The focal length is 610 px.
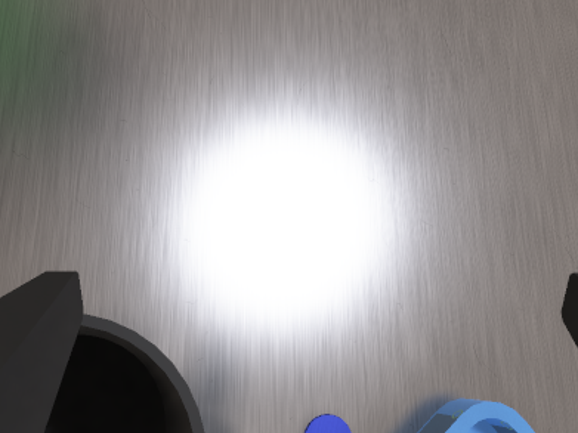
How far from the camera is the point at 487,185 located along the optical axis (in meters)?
0.319

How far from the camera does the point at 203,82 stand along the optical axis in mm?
287

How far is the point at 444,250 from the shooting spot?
304 millimetres

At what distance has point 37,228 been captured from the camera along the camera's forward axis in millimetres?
253

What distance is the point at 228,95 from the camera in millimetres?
289

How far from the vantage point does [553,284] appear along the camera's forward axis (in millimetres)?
317

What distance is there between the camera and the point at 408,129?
1.027ft

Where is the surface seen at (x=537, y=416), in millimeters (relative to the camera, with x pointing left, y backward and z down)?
(-116, -298, 92)

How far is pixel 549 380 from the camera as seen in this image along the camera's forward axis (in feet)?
0.998

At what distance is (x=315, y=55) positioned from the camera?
307 mm
